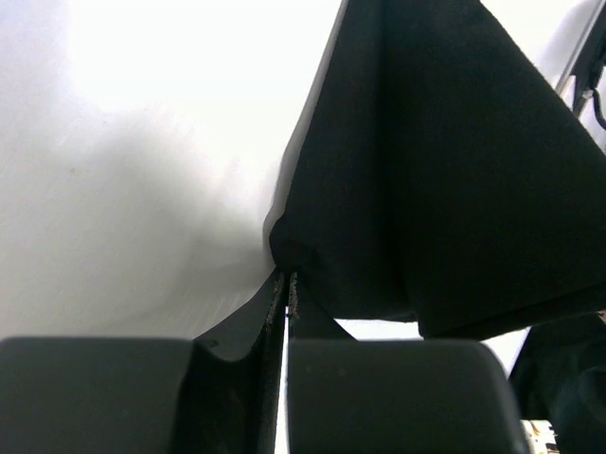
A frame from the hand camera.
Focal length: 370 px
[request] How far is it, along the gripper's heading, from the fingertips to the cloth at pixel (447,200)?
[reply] 1.4 cm in the pointing direction.
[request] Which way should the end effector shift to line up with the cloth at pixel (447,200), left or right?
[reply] I'm going with right.
